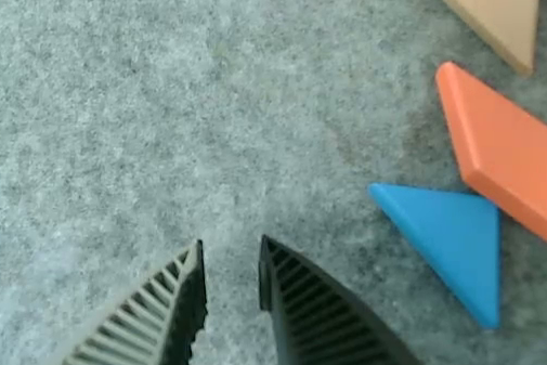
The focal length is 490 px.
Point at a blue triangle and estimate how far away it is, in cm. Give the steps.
Location: (453, 247)
Edge pixels: (428, 261), (494, 205)
Size in pixels = sqrt((494 - 428)^2 + (261 - 205)^2) = 87 px
Actual size: about 2.2 cm
Distance = focal length * actual size / size in pixels = 490 * 2.2 / 87 = 12.4 cm
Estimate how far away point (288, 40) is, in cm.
13.9
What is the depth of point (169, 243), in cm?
13.5
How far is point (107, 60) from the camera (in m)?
0.145
